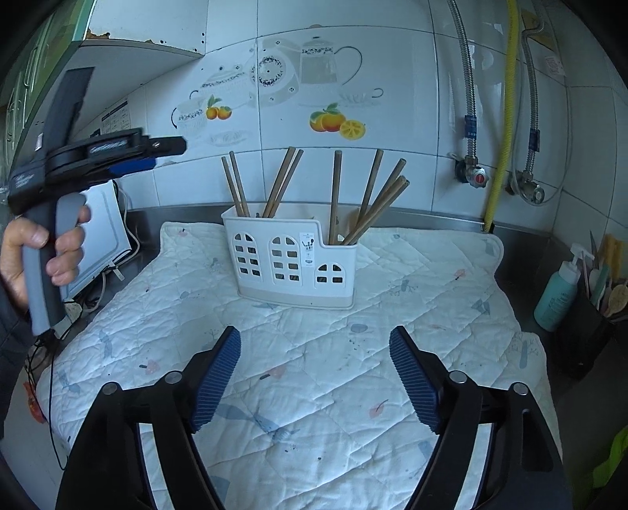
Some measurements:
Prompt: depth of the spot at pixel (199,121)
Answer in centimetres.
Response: approximately 41.3 centimetres

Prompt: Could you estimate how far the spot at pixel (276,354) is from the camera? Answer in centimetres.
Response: approximately 29.0 centimetres

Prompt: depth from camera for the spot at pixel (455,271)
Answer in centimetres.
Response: approximately 41.5 centimetres

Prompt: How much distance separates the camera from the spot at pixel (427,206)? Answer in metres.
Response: approximately 0.413 metres

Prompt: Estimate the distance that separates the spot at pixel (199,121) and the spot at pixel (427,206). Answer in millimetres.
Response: approximately 505 millimetres

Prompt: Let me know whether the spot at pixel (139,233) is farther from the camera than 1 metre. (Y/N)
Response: N

